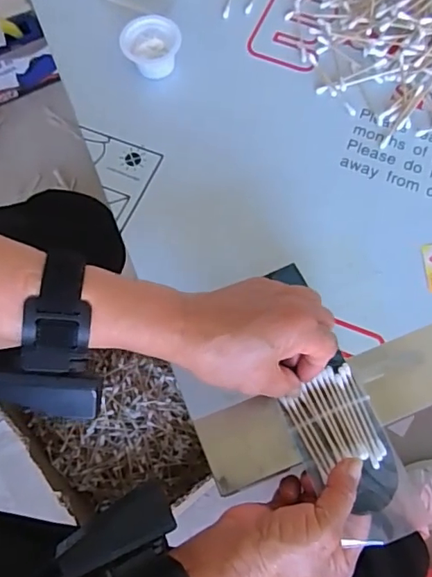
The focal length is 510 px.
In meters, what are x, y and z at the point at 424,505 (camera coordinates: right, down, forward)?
(0.293, 0.305, 0.670)

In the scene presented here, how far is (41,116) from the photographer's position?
106.9 centimetres

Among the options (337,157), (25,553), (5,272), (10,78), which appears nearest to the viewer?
(5,272)

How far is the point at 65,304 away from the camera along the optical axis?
0.940 feet

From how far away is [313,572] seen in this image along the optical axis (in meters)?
0.298

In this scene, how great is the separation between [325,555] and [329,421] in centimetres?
9.3

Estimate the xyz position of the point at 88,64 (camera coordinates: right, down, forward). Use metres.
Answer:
(-0.130, -0.228, 0.552)

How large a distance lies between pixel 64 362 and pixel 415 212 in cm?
30.9

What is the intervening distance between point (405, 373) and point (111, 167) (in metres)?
0.303

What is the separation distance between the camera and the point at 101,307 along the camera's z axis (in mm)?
294

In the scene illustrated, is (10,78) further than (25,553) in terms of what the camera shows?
Yes

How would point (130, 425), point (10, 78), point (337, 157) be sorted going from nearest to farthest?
point (337, 157) → point (130, 425) → point (10, 78)

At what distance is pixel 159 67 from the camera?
0.481 meters

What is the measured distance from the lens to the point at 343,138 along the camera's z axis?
1.512 feet

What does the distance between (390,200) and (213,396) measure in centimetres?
22.8

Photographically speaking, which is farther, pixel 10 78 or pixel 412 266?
pixel 10 78

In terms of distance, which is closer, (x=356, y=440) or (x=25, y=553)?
(x=25, y=553)

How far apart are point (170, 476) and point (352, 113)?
0.537 metres

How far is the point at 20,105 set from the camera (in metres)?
1.077

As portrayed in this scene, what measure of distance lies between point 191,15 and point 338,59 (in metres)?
0.152

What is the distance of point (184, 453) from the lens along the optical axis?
28.98 inches

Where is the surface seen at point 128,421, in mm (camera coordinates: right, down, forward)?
(-125, 193, 726)

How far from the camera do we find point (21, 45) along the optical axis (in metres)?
1.003
